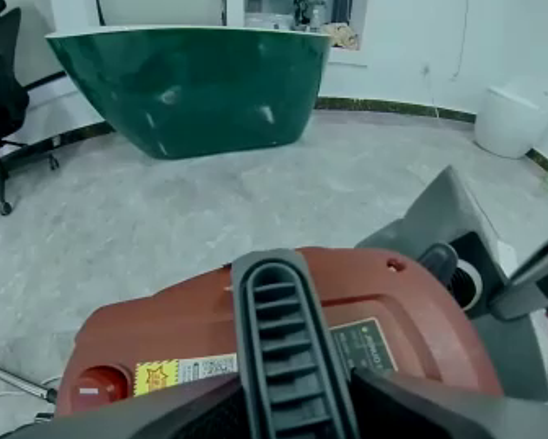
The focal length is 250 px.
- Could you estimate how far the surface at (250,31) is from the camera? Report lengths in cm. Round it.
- Approx. 81 centimeters
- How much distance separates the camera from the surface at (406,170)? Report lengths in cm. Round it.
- Approx. 111 centimeters
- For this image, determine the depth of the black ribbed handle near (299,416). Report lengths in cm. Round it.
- Approx. 7 centimeters
